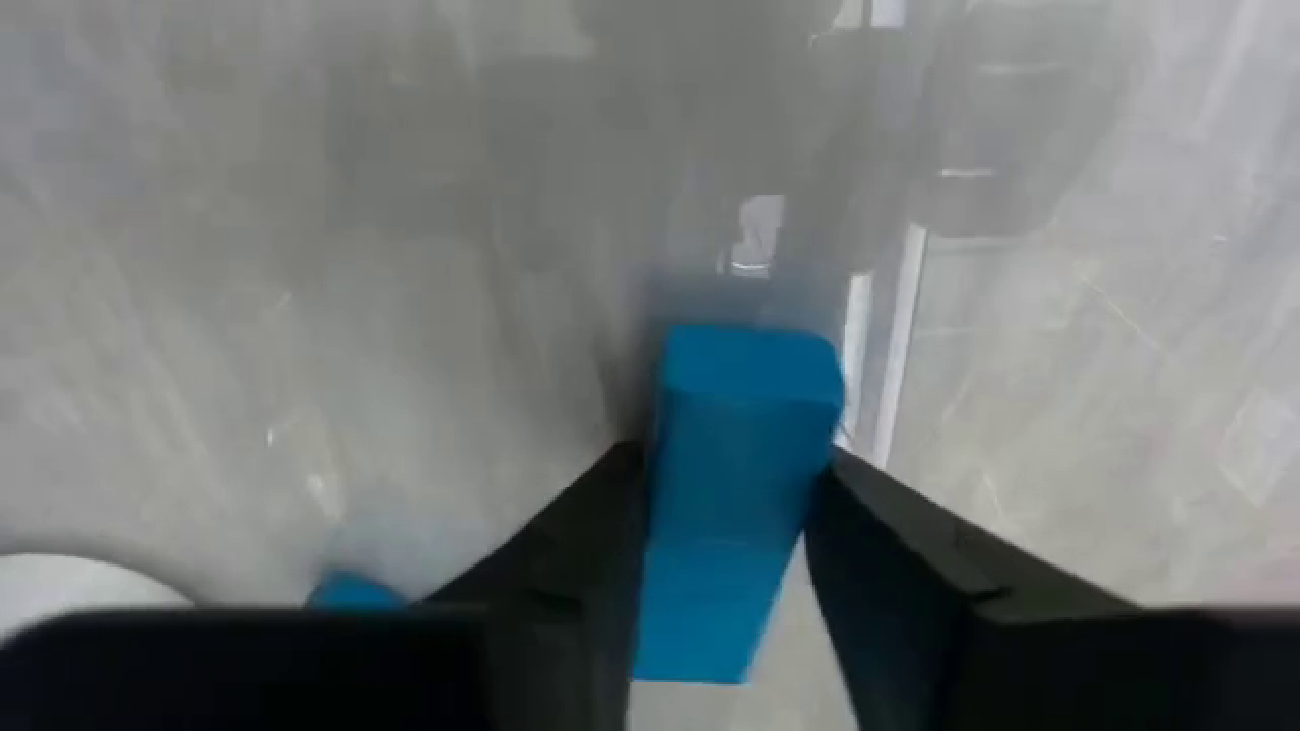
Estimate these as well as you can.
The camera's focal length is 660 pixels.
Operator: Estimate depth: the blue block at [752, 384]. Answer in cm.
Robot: Approximately 8.4 centimeters
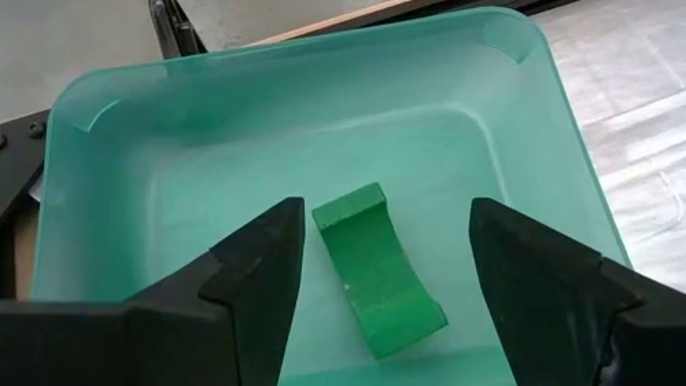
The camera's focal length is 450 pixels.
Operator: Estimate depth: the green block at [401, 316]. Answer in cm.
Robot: Approximately 17.3 centimeters
